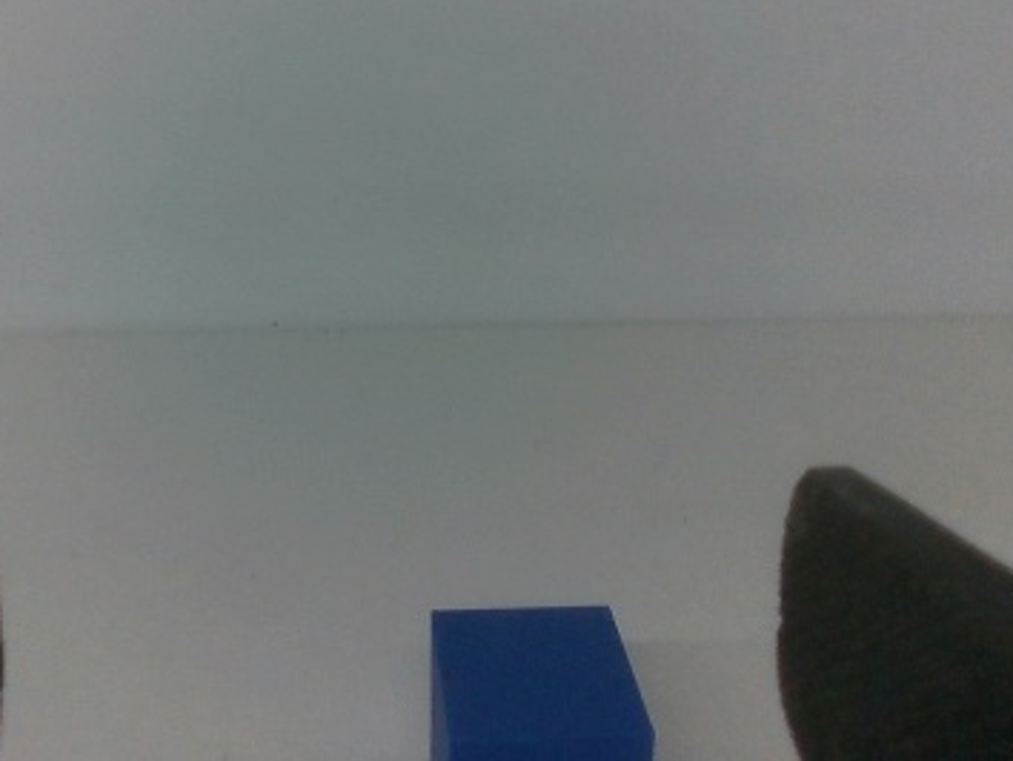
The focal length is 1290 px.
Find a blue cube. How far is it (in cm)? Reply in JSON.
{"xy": [536, 679], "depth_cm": 33.8}
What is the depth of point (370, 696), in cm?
40.8
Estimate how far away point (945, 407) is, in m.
0.57
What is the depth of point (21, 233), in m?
0.64
